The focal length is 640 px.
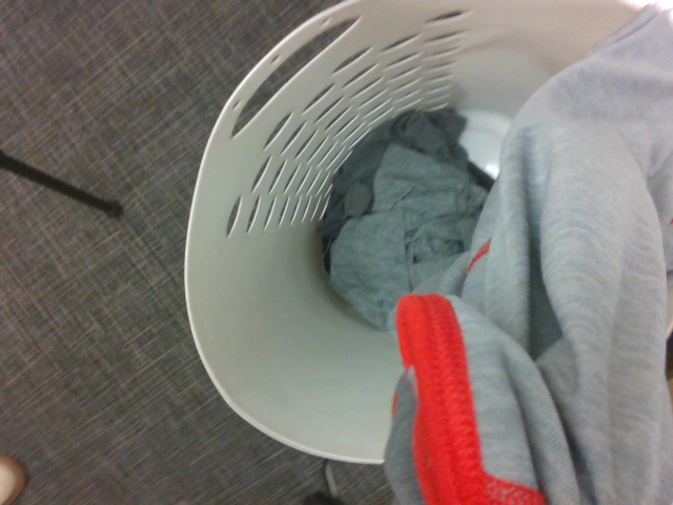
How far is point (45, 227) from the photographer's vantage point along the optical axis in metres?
1.277

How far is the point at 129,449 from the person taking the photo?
128.7cm

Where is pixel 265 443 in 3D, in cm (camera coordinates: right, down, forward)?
(-14.1, 38.3, 124.5)

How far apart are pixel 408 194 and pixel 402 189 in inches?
0.53

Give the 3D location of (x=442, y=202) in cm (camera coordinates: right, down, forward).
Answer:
(16.3, -6.9, 99.5)

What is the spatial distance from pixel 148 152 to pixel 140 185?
0.221 ft

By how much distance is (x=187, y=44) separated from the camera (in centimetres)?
120.8

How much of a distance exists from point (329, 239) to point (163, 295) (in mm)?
380

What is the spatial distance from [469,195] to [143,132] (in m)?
0.638

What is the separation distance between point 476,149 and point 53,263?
0.852 m

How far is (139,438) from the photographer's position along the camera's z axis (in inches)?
50.54

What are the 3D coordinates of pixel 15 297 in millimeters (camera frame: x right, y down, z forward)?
(-652, 102, 1302)

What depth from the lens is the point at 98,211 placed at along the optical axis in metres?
1.254

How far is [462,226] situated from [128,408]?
764 mm

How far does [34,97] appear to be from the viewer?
1.259 metres

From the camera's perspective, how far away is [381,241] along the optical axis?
3.307ft

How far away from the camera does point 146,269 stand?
1255 millimetres

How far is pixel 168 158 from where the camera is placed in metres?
1.230
